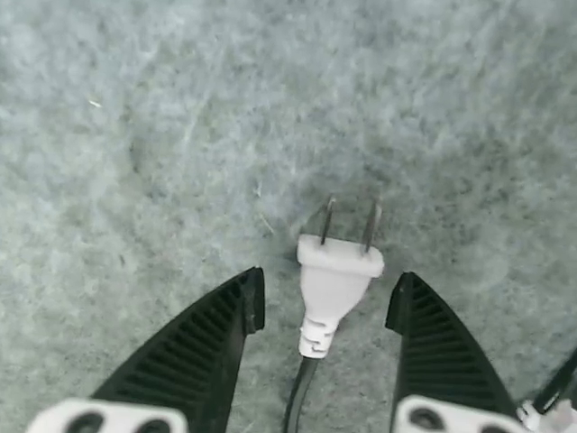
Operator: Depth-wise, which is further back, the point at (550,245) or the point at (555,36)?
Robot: The point at (550,245)
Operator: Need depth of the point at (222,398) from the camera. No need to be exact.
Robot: Roughly 0.09 metres
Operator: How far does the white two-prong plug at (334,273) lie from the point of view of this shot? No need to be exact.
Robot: Roughly 0.13 metres
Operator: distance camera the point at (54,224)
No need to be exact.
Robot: Roughly 0.13 metres
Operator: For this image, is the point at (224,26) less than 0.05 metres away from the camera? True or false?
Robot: False
